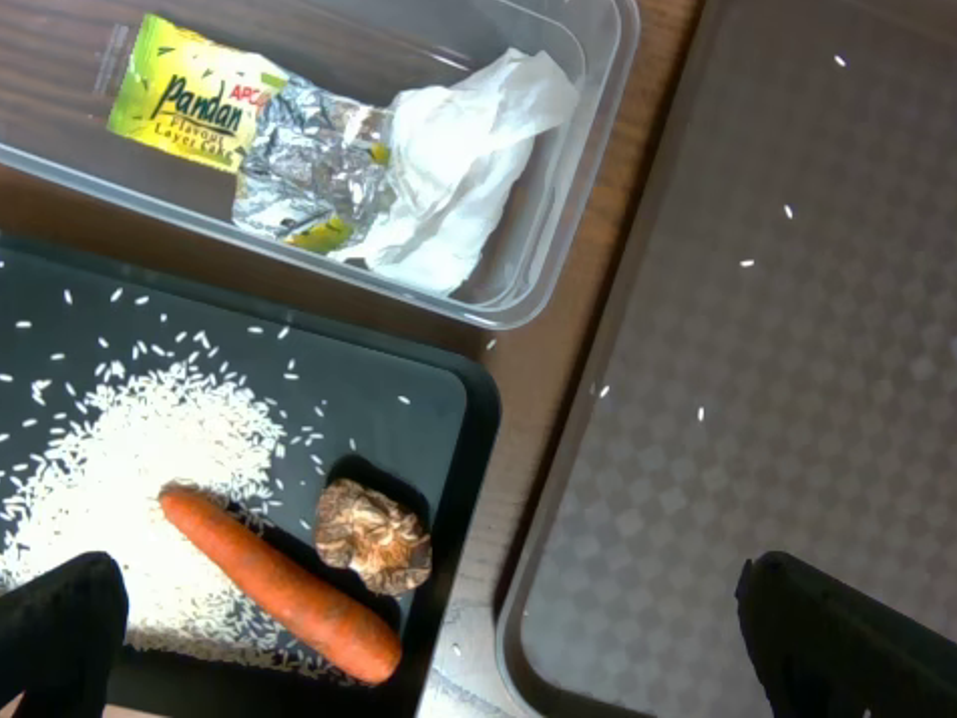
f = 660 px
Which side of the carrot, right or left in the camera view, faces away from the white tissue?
left
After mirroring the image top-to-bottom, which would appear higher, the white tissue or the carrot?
the carrot
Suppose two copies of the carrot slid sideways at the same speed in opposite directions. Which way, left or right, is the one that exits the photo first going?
left
